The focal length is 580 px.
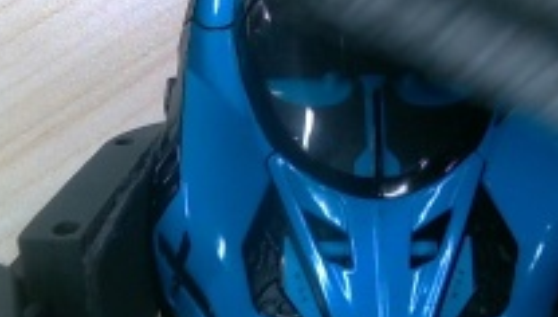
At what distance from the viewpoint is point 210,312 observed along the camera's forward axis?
0.07 m

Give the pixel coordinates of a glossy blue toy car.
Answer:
(374, 245)

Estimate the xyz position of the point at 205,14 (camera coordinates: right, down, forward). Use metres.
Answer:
(-0.011, -0.022, 0.087)

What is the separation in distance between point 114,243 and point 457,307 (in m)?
0.04

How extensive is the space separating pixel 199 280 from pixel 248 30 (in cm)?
3.6

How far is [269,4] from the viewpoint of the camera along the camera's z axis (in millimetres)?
85

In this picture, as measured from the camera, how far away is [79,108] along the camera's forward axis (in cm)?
12.2

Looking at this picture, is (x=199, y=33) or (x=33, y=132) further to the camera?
(x=33, y=132)

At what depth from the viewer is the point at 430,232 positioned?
0.240 feet

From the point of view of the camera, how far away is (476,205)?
0.07 metres

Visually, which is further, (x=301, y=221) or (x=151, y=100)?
(x=151, y=100)

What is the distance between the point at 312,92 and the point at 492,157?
0.03 m

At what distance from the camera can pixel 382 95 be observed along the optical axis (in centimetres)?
7.9

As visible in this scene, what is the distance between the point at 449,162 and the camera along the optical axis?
7.6cm

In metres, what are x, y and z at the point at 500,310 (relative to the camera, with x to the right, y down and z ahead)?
(0.027, 0.018, 0.071)

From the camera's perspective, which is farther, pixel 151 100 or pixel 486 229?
pixel 151 100

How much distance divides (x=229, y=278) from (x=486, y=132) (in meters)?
0.04

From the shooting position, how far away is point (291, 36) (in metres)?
0.08
